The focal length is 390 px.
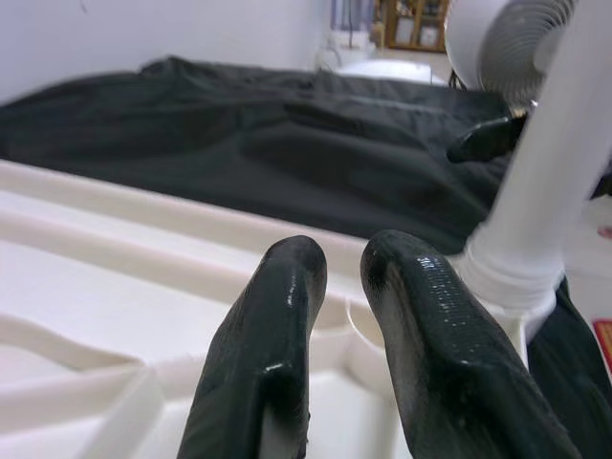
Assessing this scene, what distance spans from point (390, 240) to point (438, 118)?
53.4cm

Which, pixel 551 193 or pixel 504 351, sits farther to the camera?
pixel 551 193

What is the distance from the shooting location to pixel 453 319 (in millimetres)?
62

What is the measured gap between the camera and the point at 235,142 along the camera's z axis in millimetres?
475

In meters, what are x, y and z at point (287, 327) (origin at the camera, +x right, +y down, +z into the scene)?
(-0.003, 0.015, 0.061)

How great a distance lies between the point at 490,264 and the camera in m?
0.229

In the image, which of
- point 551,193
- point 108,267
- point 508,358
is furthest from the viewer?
point 108,267

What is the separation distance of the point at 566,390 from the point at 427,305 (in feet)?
0.804

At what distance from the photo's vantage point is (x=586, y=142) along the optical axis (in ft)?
0.588

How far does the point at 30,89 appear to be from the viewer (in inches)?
20.20

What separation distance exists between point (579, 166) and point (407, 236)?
0.487 ft

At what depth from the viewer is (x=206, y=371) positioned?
2.50 inches

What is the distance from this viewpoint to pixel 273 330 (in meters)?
0.061

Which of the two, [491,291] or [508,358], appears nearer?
[508,358]

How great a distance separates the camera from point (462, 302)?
0.212 ft

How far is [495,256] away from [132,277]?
0.235 m

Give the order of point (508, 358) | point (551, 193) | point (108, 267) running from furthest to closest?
point (108, 267) → point (551, 193) → point (508, 358)

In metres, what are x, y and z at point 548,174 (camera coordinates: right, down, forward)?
(0.121, -0.028, 0.193)

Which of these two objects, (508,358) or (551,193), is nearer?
(508,358)

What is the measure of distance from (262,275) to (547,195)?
0.599 feet

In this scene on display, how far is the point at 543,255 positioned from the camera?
216 millimetres

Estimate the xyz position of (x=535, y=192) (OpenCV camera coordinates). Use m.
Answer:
(0.119, -0.019, 0.200)

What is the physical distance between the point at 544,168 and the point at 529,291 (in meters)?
0.074
